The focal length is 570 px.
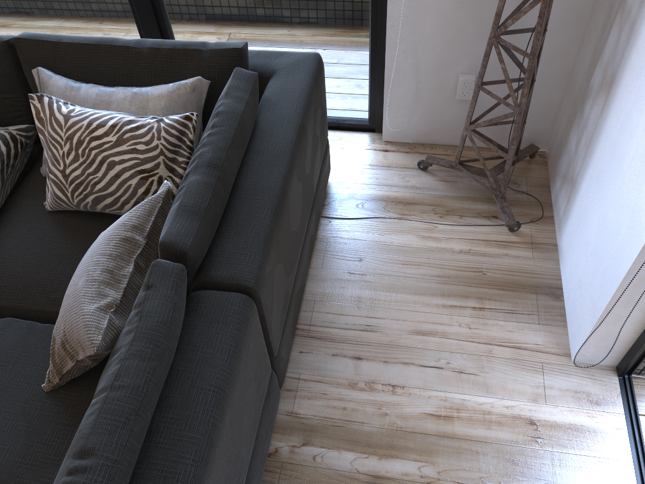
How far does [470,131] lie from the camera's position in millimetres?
2088

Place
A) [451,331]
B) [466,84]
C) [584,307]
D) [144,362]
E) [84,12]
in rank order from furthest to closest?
[84,12] → [466,84] → [451,331] → [584,307] → [144,362]

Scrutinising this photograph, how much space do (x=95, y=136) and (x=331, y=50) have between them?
3.50ft

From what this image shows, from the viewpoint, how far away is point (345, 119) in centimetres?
253

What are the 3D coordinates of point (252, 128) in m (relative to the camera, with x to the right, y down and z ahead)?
(-0.20, -0.33, 1.65)

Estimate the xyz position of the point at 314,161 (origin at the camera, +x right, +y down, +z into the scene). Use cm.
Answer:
(-3, -27, 191)

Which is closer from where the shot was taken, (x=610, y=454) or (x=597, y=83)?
(x=610, y=454)

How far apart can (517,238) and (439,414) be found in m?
0.77

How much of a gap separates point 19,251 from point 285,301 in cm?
80

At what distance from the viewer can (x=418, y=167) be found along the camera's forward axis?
92.5 inches

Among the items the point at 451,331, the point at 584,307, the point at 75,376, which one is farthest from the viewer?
the point at 451,331

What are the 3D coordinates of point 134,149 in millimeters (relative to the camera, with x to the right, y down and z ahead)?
(-528, -260, 1595)

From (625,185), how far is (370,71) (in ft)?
3.80

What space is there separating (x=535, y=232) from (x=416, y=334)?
0.64 meters

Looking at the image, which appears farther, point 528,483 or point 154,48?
point 154,48

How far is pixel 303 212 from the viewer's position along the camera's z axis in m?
1.78

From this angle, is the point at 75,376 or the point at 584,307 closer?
the point at 75,376

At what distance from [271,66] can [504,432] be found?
1350 millimetres

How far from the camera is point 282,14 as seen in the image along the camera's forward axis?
219 cm

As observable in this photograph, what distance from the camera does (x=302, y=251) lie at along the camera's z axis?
6.06ft

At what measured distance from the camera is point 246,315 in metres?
1.28

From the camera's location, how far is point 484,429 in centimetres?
165

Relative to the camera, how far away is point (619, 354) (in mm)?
1694
